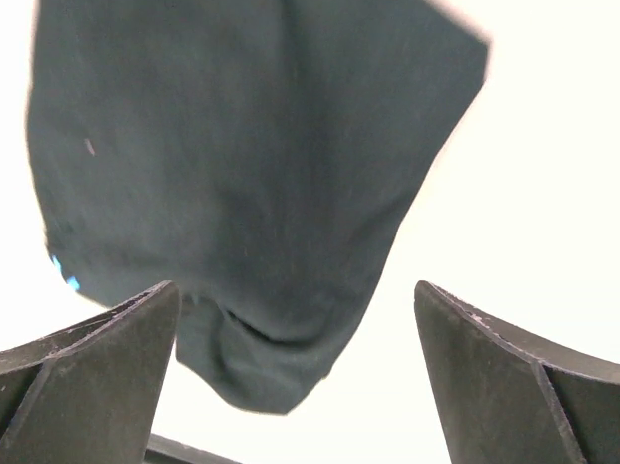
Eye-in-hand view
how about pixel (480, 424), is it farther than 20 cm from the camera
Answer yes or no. No.
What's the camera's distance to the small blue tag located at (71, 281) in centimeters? The depth is 28.2 cm.
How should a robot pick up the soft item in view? Pinch a fold or edge and lift gently.
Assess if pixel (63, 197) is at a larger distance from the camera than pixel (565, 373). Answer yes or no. Yes.
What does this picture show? A dark, crumpled piece of fabric lies on a bright white surface, with two dark gripper fingers reaching in from the lower corners.
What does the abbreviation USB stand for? Universal Serial Bus.
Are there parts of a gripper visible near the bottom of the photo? Yes, two fingers.
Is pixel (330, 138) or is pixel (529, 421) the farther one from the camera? pixel (330, 138)
